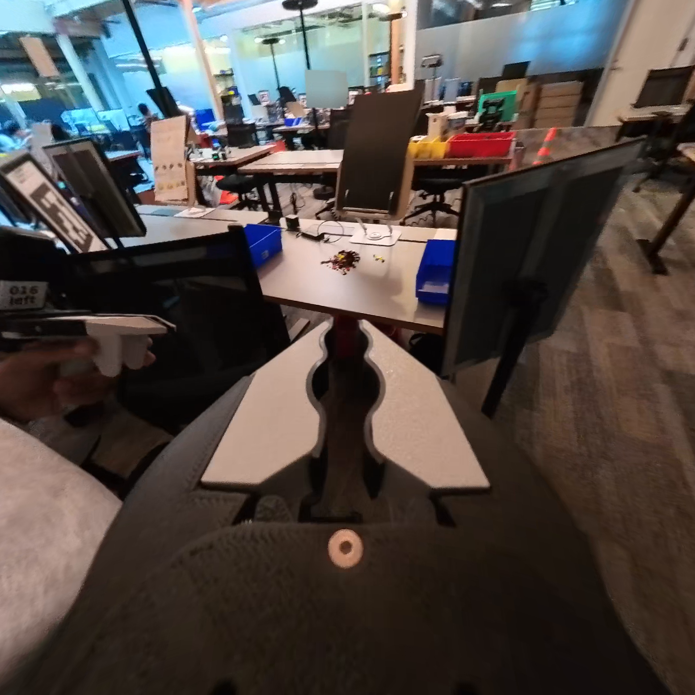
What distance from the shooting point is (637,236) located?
2593 millimetres

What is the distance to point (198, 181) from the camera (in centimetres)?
351.0

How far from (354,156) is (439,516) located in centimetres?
146.1

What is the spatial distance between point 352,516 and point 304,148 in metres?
5.433

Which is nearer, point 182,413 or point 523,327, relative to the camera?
point 523,327

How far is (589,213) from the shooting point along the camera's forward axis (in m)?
0.379

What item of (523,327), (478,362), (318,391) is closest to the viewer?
(318,391)

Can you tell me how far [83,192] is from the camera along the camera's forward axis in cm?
107.1

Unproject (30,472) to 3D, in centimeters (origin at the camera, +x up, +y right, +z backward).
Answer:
(-9.5, -24.1, -22.2)

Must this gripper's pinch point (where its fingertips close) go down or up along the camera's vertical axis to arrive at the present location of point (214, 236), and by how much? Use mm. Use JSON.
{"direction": "up", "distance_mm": 224}

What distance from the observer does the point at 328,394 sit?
163.8 cm

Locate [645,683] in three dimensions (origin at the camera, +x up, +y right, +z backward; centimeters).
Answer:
(-4.6, 4.1, -4.0)

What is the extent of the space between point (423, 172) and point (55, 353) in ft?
8.862

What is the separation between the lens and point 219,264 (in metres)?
0.660

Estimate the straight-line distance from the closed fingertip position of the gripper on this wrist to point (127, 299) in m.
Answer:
0.739

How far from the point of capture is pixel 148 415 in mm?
829

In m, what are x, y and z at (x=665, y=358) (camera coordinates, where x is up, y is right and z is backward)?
(-0.062, 1.731, -1.589)

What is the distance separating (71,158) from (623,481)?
2380 millimetres

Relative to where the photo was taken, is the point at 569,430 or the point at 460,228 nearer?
the point at 460,228

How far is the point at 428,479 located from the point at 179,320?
2.551 ft

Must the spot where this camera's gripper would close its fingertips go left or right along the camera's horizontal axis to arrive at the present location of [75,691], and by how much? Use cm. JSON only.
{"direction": "left", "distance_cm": 3.4}

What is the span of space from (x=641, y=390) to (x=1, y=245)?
7.149 feet

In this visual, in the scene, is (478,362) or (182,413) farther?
(182,413)

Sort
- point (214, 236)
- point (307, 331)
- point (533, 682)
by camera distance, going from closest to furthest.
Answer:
point (533, 682) < point (214, 236) < point (307, 331)

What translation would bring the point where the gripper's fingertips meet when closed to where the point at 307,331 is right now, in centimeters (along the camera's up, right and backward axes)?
(10.3, -28.5, -192.2)

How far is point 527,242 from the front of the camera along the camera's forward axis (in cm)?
37.2

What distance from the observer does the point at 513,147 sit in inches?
84.71
